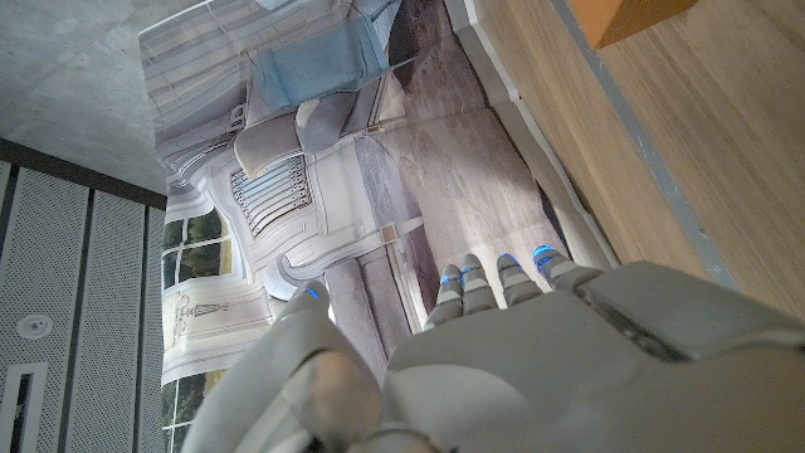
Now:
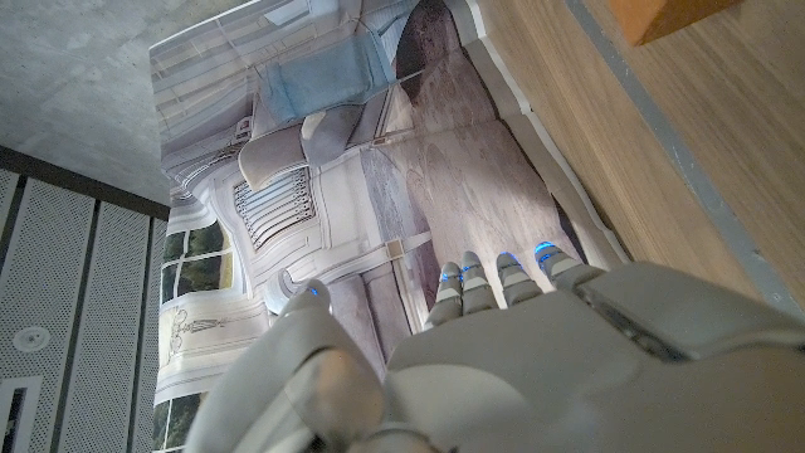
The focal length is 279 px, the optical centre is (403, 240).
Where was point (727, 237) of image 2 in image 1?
[680, 217]
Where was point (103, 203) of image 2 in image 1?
[97, 192]
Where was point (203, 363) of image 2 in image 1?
[207, 344]
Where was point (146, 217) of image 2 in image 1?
[141, 205]
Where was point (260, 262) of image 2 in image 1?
[259, 248]
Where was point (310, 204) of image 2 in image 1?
[306, 191]
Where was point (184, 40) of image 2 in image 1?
[174, 26]
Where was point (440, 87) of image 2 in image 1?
[432, 74]
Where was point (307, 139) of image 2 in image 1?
[302, 127]
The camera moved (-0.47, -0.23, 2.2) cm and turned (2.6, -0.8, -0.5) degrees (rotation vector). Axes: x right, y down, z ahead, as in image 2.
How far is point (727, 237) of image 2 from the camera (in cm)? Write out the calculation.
Match in image 1: (680, 217)
Lens distortion: small
With the camera's turn undone = (680, 217) rotated by (-2.6, 0.8, 0.5) degrees = (687, 232)
Parallax in x = 687 - 727 = -40 px
Pixels from centre = 687 - 403 = 284 px
Depth = (focal length × move right - pixels from centre × move ahead) / parallax = (279 × (-0.47) - 284 × 2.2) / (-40) = (-131.13 - 624.8) / (-40) = -755.93 / (-40) = 18.9 cm
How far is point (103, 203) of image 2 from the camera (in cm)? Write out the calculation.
Match in image 1: (97, 192)
Lens distortion: small
With the camera's turn undone = (97, 192) rotated by (-2.6, 0.8, 0.5) degrees = (108, 203)
Parallax in x = 108 - 103 = 5 px, too small to triangulate
Estimated depth ≈ 117.3 cm
